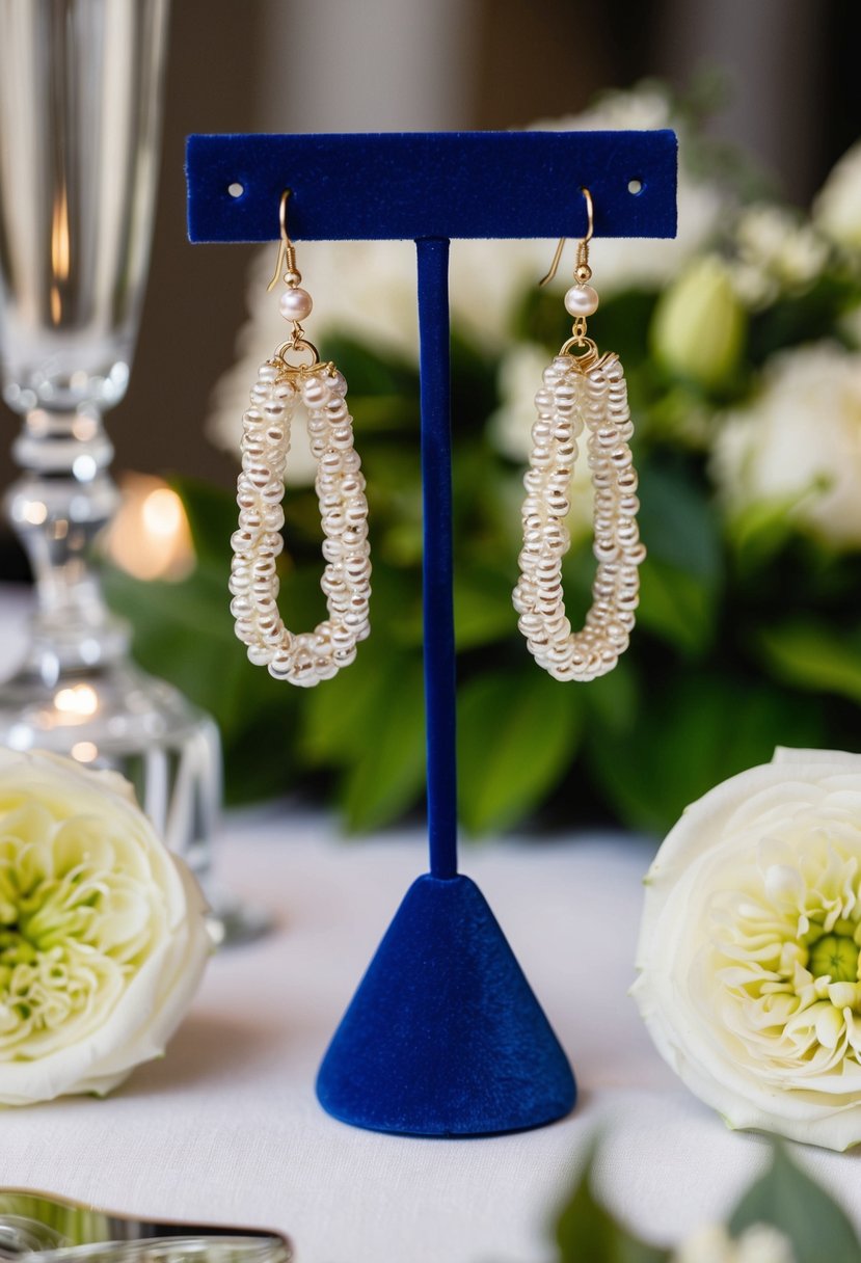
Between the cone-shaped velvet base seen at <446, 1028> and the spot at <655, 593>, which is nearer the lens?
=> cone-shaped velvet base seen at <446, 1028>
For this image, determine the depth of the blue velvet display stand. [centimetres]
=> 33.7
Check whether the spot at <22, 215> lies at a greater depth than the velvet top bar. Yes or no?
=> yes
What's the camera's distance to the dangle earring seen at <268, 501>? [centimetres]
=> 32.6
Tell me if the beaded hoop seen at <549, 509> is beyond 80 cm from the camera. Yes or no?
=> no
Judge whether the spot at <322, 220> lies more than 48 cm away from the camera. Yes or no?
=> no
